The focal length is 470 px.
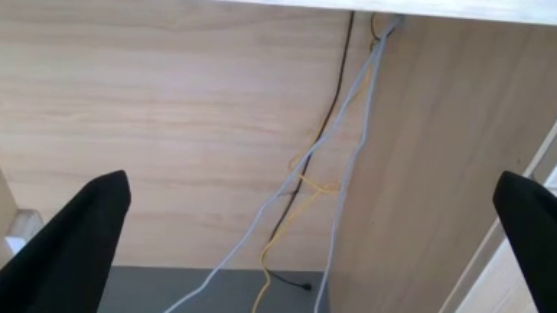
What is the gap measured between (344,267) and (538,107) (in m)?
0.695

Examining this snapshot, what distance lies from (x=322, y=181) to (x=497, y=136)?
0.585m

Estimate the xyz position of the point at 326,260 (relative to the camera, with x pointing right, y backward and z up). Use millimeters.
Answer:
(123, -1194, -263)

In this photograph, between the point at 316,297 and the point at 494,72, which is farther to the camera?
the point at 316,297

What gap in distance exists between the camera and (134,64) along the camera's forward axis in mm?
857

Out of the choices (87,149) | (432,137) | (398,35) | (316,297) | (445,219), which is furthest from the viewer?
(316,297)

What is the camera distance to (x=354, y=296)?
36.51 inches

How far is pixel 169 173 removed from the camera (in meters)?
1.014

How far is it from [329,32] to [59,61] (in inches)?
18.06

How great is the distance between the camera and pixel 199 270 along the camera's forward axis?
1212 millimetres

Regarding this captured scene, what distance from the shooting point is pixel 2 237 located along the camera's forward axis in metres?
1.002

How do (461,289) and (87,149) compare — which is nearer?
(461,289)

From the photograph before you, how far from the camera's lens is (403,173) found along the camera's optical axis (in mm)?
691

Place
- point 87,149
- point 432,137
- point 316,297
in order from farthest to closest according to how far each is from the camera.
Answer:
point 316,297, point 87,149, point 432,137

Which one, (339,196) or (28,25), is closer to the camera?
(28,25)

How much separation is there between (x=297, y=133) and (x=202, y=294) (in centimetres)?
49.1

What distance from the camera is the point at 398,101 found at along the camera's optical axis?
0.725 m

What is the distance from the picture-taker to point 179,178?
102.3 centimetres

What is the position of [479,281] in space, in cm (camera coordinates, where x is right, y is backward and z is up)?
(19.3, -45.4, -12.1)

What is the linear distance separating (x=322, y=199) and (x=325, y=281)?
268 mm

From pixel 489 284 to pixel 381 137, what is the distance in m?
0.384

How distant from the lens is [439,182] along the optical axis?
565 millimetres

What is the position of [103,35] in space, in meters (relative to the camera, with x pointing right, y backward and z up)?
(-0.285, -0.824, 0.195)
